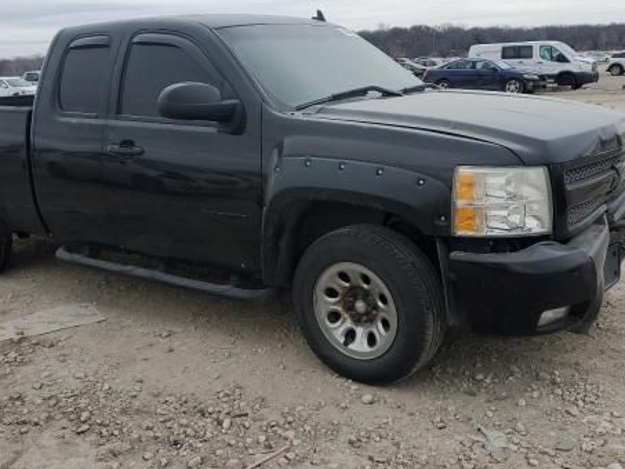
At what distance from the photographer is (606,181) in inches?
151

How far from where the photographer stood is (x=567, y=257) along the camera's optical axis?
10.8 feet

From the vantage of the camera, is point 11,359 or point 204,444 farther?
point 11,359

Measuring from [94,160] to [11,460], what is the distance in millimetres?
1926

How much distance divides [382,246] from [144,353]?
5.42 ft

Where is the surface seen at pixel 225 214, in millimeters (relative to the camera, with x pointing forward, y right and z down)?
(4084, -476, -110)

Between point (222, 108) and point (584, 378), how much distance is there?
2.28 metres

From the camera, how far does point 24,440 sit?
3454 millimetres

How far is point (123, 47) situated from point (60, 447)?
2.43 meters

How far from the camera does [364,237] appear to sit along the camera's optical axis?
3590 mm

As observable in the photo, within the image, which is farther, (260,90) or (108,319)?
(108,319)

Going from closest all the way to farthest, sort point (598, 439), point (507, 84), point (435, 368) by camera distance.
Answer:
point (598, 439)
point (435, 368)
point (507, 84)

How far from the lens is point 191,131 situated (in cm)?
415

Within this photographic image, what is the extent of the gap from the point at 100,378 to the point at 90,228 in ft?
3.77

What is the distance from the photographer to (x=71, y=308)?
5130 mm

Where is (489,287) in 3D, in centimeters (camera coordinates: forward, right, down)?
(333, 78, 23)

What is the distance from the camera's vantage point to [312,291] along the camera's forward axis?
12.6 ft

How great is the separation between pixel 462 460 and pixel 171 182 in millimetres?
2160

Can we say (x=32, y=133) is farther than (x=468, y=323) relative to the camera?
Yes

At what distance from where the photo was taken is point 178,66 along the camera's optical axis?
4.32 metres

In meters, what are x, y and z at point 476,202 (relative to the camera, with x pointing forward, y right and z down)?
(3.27, 0.72, -0.14)

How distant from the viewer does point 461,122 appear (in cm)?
358

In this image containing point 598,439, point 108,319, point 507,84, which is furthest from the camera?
point 507,84
